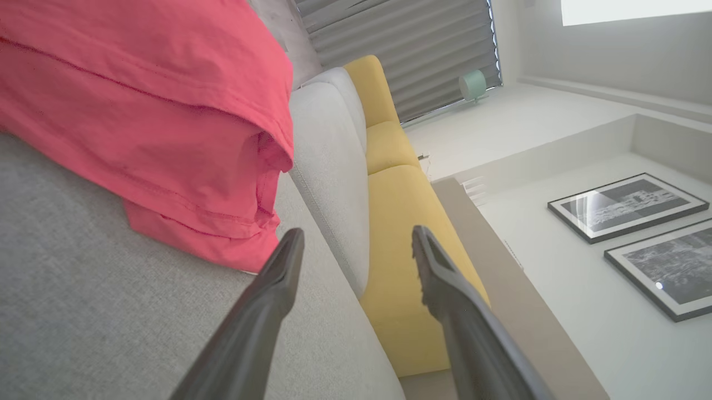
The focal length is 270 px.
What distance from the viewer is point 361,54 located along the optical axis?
10.996 feet

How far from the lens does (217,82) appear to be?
0.524ft

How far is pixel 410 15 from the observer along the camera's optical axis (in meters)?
3.152

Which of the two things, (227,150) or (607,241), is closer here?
(227,150)

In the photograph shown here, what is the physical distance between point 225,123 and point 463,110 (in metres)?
3.551

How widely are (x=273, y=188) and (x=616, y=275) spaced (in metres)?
1.603

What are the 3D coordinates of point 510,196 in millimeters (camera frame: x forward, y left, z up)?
(1980, -1137, 111)

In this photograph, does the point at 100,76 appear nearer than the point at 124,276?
Yes

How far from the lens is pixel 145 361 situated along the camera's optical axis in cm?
15.1

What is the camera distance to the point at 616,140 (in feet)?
6.061

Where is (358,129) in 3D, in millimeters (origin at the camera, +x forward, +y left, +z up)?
(1821, -16, 553)

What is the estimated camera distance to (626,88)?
6.776 ft

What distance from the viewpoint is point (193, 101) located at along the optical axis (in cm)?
15.6

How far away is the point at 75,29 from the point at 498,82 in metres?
4.269

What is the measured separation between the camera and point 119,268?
0.153 metres

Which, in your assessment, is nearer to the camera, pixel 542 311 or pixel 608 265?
pixel 542 311

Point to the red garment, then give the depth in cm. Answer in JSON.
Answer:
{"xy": [145, 117], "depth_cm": 15.2}

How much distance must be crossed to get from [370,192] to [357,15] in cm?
275.9
